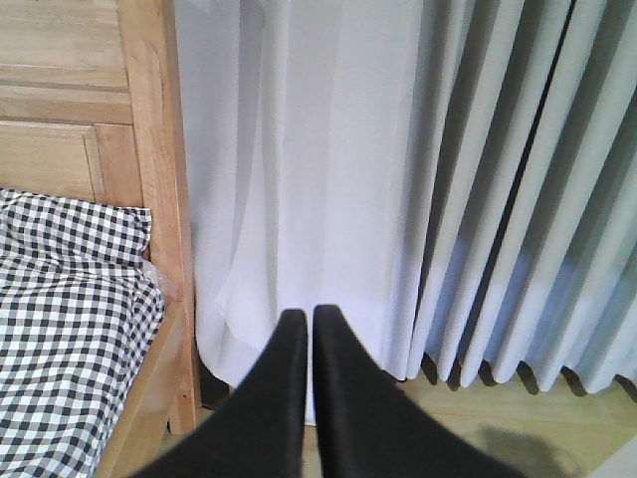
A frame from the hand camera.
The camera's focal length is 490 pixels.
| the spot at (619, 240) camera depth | 107.4 centimeters |
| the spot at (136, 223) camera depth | 85.1 centimeters |
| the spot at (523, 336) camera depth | 123.7 centimeters |
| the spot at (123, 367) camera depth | 69.6 centimeters |
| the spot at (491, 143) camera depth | 102.8 centimeters |
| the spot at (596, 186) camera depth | 109.4 centimeters |
